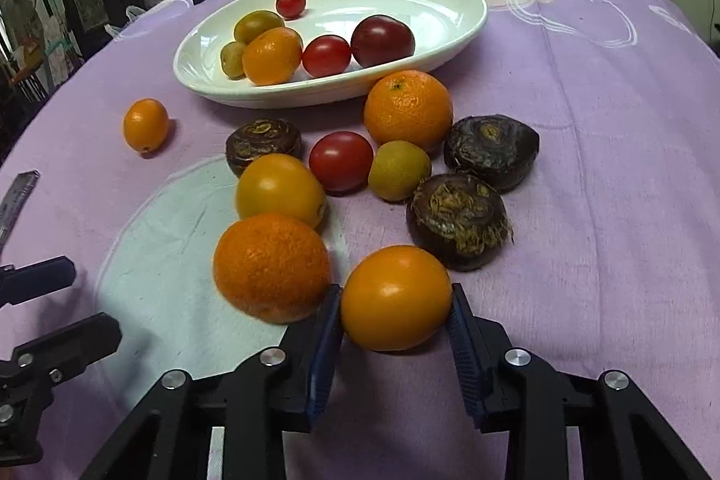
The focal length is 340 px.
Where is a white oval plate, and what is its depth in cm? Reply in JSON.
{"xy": [444, 13], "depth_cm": 25.9}
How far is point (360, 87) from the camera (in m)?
0.171
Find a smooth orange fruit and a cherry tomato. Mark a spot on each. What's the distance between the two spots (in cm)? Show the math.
Smooth orange fruit: at (395, 301), depth ≈ 9.9 cm
Cherry tomato: at (340, 159), depth ≈ 14.9 cm
Difference in the image plane ≈ 5.5 cm
Depth difference = 14.9 − 9.9 = 5.0 cm
Distance = √(difference in the image plane² + depth difference²) = √(5.5² + 5.0²) = 7.4 cm
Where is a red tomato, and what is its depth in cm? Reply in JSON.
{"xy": [328, 53], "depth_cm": 19.1}
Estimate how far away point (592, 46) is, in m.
0.236
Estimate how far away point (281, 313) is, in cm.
11.1
